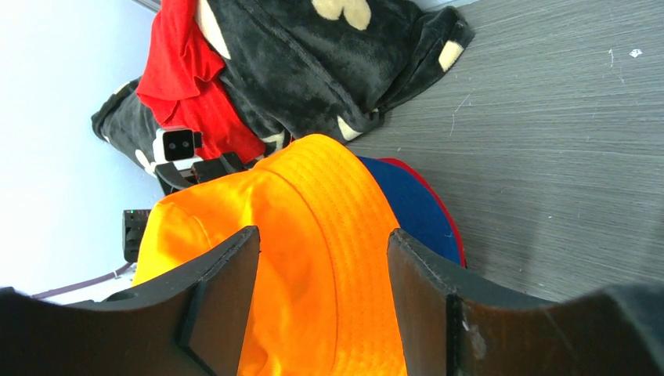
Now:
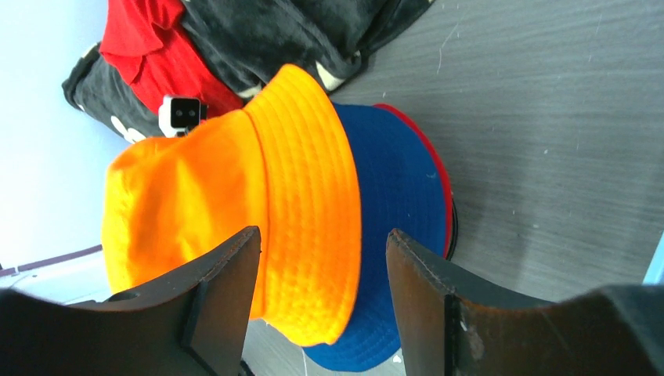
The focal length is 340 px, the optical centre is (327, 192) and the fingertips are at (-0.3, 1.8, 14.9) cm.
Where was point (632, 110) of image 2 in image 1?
[626, 187]
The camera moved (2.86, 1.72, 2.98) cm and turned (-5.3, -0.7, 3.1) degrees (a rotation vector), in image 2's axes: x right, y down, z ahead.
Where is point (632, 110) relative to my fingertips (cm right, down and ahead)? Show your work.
Same point in image 1: (626, 187)
Lens distortion: small
Corrected for the turn = (626, 187) rotated by (5.3, 0.7, -3.1) degrees = (634, 139)
Shift in y = 139 - 110 = 29 px
Pixels from centre = 139 - 192 = -53 px
Depth = (focal length * move down - pixels from centre * move ahead) / shift = (340 * 1.72 - (-53) * 2.98) / 29 = (584.8 - (-157.94)) / 29 = 742.74 / 29 = 25.6 cm
Right of the camera: about 23.3 cm
Down from the camera: about -6.3 cm
Offset = (right, down, depth) - fingertips = (23.3, -6.3, 25.6) - (-0.3, 1.8, 14.9) = (23.6, -8.1, 10.7) cm
Is that point where the fingertips would close? no
